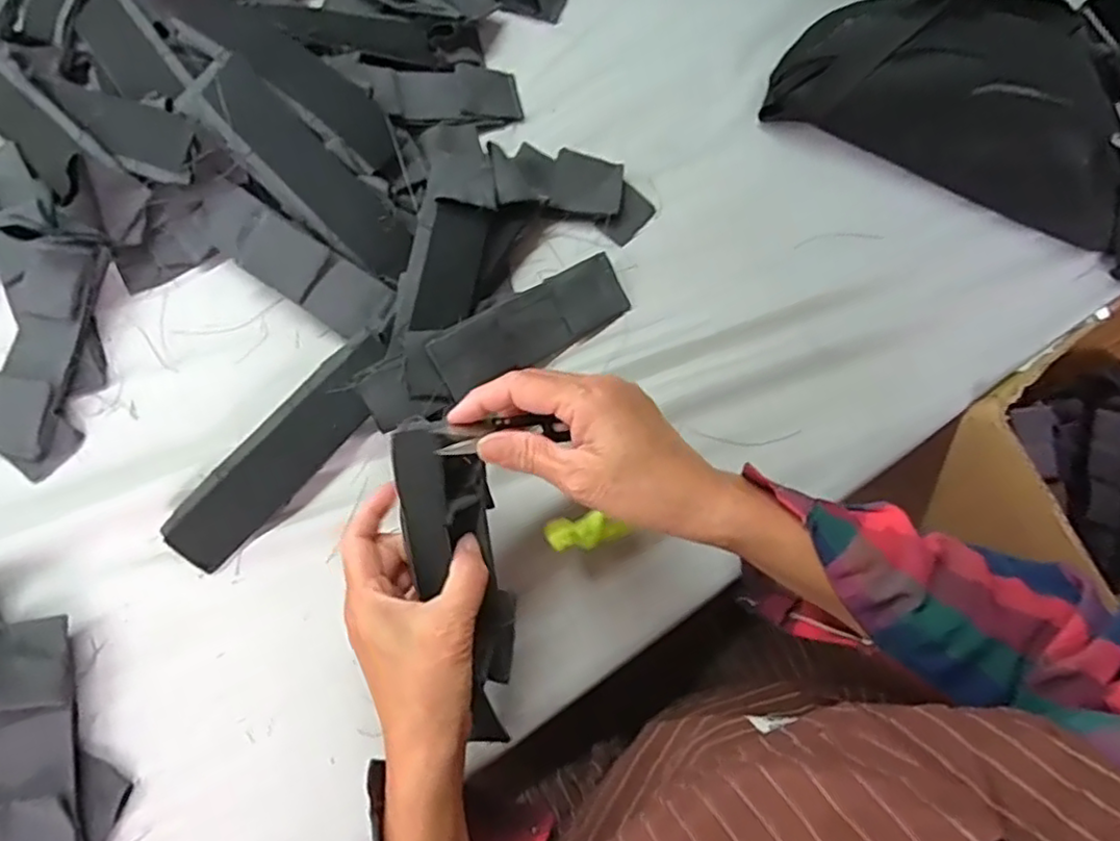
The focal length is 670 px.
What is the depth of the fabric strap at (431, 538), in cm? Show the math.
Edges: (425, 421), (497, 742)
Physical span ≈ 17.9 cm
Span in the image = √((497 - 425)² + (742 - 421)²) = 329 px
Distance from the camera = focal length · physical span / span in the image = 670 · 17.9 / 329 = 36.5 cm
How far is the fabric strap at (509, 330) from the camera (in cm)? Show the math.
Edges: (362, 400), (621, 285)
Physical span ≈ 19.4 cm
Span in the image = √((621 - 362)² + (400 - 285)²) = 283 px
Distance from the camera = focal length · physical span / span in the image = 670 · 19.4 / 283 = 45.9 cm
